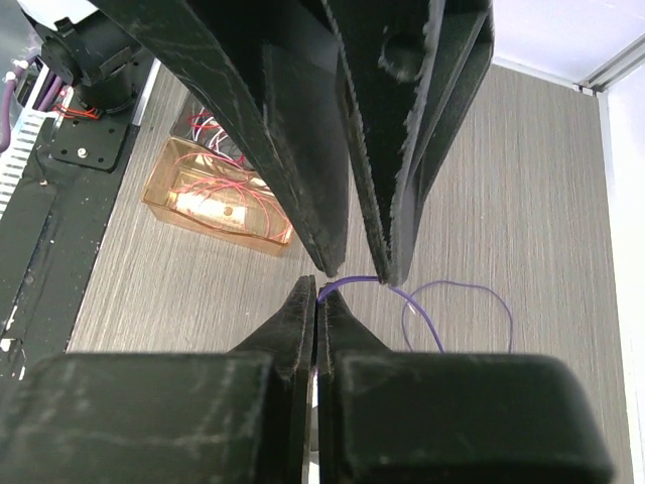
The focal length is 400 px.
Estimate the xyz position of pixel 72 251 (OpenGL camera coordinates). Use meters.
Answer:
(-0.277, -0.011, -0.430)

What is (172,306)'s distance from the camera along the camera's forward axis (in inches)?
17.28

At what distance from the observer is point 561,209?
601mm

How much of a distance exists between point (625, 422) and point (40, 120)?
0.837m

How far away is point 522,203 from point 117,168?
55.7 cm

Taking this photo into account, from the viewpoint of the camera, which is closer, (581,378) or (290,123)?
(290,123)

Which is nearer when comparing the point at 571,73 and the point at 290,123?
the point at 290,123

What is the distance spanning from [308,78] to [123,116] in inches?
17.94

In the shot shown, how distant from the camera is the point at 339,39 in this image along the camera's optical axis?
70 millimetres

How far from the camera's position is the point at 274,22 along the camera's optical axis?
3.46 inches

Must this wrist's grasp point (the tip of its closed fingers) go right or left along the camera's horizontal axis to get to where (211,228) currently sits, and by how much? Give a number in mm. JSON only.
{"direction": "left", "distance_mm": 125}

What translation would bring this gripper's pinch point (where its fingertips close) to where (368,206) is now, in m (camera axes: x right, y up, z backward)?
(0.014, 0.027, 0.046)

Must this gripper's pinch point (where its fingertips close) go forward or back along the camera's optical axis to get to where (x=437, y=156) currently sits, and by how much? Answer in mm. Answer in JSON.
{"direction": "back", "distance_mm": 25}

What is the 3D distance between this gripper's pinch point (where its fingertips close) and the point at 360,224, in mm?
374

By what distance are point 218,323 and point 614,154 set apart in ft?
2.279

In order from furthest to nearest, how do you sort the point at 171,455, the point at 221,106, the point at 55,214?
the point at 55,214 > the point at 221,106 > the point at 171,455

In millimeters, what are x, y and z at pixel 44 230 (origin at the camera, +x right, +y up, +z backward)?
(-306, 12, -428)

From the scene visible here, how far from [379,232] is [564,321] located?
1.826ft

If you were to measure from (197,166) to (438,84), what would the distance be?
1.383 feet

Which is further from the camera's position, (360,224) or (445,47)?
(360,224)

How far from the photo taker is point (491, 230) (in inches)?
22.07

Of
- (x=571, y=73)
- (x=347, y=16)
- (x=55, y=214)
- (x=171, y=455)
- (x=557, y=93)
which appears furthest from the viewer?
(x=571, y=73)

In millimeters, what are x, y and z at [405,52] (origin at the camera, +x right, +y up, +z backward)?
(14, 33, -68)

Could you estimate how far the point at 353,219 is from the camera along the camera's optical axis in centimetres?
51.7

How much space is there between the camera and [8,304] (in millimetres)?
401

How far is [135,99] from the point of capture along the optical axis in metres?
0.486

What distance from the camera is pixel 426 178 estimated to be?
124 mm
